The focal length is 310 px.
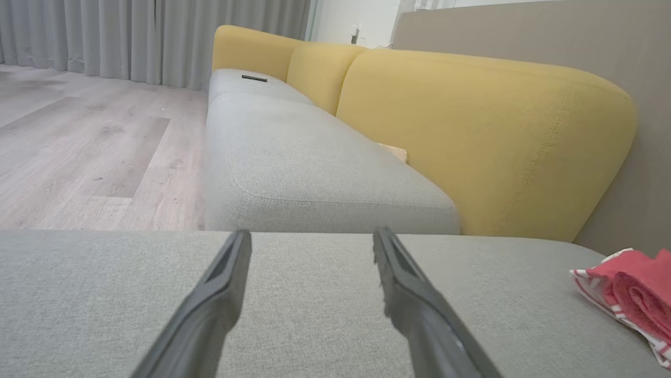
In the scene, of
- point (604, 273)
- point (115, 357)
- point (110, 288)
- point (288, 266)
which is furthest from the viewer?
point (604, 273)

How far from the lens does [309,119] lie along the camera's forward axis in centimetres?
112.2

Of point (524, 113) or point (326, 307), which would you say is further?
point (524, 113)

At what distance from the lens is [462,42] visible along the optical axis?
1326mm

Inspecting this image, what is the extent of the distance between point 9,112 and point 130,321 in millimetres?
2169

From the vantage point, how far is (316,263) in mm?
334

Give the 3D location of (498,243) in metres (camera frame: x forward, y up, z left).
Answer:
(0.523, -0.090, -0.266)

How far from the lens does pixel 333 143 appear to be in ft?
2.865

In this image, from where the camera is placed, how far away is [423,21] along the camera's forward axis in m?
1.584

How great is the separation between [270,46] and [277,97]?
4.550 ft

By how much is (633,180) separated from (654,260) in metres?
0.517

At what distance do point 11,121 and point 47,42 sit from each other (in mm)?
1969

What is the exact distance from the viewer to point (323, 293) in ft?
0.934

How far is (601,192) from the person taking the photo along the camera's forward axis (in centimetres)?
77.6

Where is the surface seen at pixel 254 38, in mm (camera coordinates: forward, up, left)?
(2550, 1225, 661)

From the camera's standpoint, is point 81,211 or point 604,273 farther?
point 81,211

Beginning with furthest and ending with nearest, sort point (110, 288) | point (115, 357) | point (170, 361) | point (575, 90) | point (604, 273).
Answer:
point (575, 90), point (604, 273), point (110, 288), point (115, 357), point (170, 361)

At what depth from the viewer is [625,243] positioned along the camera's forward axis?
0.748m

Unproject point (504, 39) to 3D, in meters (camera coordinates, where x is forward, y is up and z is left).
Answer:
(1.135, 0.514, -0.581)

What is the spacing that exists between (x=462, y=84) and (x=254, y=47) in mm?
2147

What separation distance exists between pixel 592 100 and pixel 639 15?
1.080 feet

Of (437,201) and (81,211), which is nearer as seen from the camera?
(437,201)

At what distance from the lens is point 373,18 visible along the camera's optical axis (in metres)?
2.037
